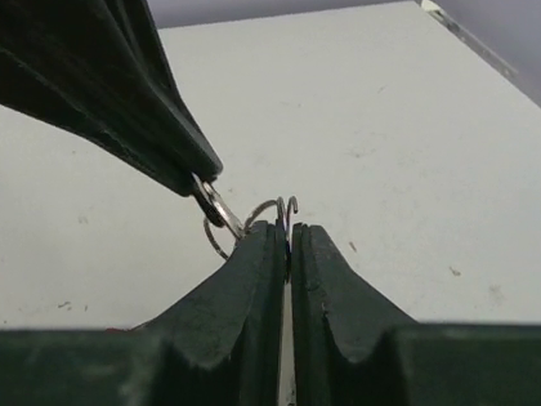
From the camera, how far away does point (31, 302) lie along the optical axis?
42.3 centimetres

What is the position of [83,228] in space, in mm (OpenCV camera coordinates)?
(-155, 21, 475)

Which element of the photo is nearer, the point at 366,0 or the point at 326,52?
the point at 326,52

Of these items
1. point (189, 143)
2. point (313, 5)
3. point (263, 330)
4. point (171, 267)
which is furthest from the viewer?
point (313, 5)

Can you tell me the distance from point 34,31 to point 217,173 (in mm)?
66

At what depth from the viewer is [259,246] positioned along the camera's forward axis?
0.403ft

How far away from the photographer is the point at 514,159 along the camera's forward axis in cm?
61.8

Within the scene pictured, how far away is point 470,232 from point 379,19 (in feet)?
1.338

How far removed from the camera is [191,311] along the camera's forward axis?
0.088 m

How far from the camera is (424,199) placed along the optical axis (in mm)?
553

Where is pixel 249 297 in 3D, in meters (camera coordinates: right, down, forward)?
(-0.003, 0.016, 0.095)

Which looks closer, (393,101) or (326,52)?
(393,101)

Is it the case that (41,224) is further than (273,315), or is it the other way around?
(41,224)

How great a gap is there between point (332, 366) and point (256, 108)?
0.566 metres

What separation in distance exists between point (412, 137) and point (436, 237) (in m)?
0.148

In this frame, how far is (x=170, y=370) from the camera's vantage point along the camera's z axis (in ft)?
0.135

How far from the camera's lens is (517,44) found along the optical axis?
2.480 ft

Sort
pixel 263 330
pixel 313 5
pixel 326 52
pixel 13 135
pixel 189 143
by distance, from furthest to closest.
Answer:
pixel 313 5 > pixel 326 52 > pixel 13 135 > pixel 189 143 > pixel 263 330

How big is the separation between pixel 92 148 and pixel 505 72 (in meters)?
0.567

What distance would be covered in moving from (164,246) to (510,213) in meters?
0.342

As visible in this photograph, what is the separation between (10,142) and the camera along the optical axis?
0.534 meters

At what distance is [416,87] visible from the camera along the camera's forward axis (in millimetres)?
693

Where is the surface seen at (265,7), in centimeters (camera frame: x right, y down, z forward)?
(-0.6, -27.7, 77.8)
